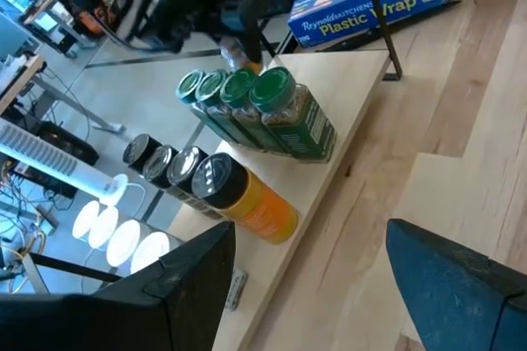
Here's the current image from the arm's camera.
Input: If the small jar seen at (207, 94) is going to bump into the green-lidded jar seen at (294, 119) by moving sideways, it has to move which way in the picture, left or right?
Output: Right
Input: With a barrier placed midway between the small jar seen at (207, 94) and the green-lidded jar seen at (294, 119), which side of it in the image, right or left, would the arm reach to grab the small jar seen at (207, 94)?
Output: Left
